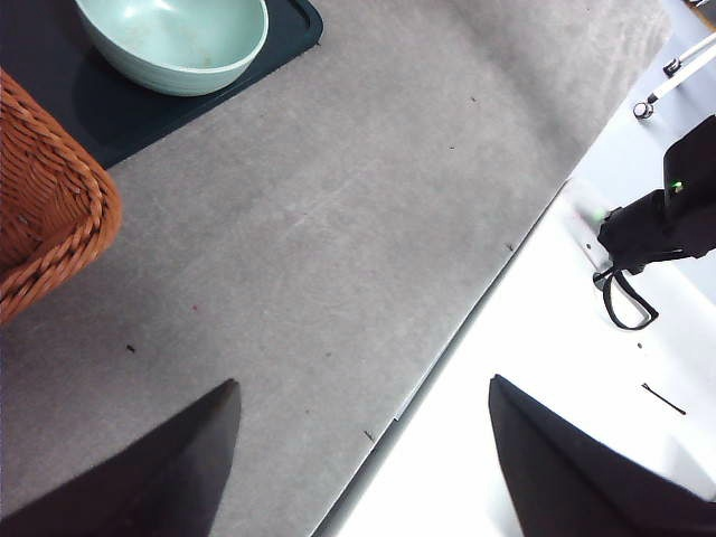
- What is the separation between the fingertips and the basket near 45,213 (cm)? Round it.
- Around 24 cm to the basket near 45,213.
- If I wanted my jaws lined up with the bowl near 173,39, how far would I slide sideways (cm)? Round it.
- I'd say 14 cm left.
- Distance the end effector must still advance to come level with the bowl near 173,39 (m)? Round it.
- Close to 0.31 m.
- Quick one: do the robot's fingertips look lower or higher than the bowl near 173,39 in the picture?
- The robot's fingertips are lower in the picture.
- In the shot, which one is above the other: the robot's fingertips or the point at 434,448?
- The robot's fingertips appear above the point at 434,448 in the shot.
